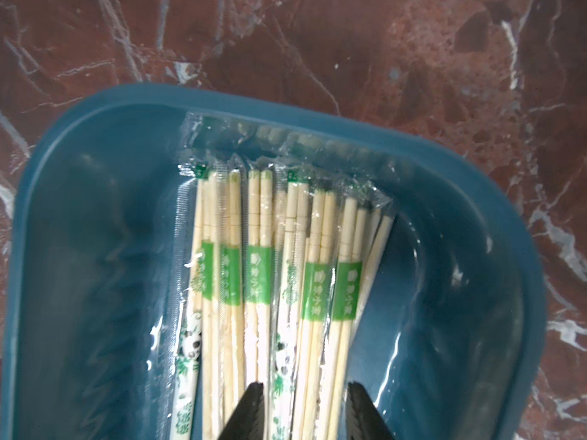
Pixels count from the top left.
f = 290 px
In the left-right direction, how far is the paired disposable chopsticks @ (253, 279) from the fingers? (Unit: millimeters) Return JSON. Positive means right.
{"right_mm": -27}
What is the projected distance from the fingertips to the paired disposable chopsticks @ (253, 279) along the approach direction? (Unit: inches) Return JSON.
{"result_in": 2.1}
